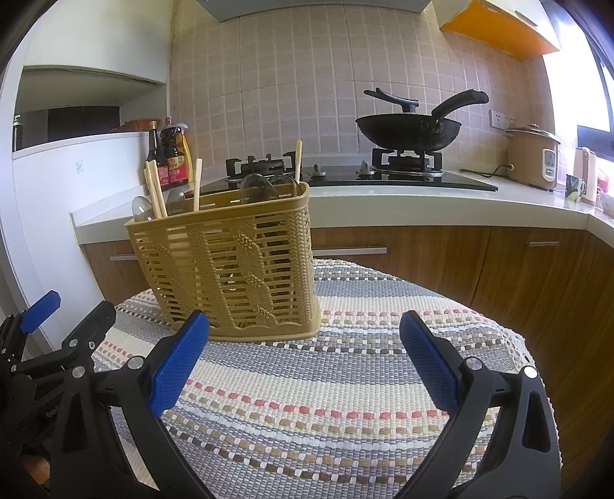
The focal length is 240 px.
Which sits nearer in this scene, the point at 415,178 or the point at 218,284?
the point at 218,284

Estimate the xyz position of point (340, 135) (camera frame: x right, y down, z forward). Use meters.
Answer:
(0.131, -0.441, 0.830)

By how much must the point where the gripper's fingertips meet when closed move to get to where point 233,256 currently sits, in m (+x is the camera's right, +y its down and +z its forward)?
(-0.061, -0.031, 0.062)

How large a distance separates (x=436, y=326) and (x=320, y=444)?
0.551ft

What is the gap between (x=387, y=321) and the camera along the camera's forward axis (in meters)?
0.240

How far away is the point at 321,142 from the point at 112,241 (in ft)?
2.548

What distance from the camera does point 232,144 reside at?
86.9 centimetres

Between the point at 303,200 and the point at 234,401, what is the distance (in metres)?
0.179

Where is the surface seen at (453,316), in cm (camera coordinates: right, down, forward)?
(16.8, 7.6, 22.4)

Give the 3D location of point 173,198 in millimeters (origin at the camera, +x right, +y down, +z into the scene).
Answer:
(-152, -59, 237)

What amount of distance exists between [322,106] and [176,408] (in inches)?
37.64

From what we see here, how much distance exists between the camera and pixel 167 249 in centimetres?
19.0

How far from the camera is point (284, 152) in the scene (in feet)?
2.865

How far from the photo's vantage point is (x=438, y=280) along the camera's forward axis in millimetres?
408

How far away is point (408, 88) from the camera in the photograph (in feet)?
2.345

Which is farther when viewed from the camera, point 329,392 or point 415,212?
point 415,212

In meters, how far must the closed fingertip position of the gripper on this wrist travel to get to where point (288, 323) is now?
0.105

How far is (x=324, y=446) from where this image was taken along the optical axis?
12.7 cm

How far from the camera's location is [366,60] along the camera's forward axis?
0.684 m

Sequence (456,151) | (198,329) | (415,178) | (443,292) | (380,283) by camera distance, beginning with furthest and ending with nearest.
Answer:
(456,151)
(415,178)
(443,292)
(380,283)
(198,329)

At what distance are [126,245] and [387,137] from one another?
678mm

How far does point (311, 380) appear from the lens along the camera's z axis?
0.607 ft

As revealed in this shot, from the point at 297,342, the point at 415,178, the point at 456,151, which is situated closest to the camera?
the point at 297,342

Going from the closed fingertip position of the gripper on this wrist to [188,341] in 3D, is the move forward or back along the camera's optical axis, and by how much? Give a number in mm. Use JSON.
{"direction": "back", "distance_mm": 42}

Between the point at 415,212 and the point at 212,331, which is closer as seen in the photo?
the point at 212,331

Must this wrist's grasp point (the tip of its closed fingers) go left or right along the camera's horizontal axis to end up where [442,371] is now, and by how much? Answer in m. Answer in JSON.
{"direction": "right", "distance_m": 0.048}

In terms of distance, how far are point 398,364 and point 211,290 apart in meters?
0.187
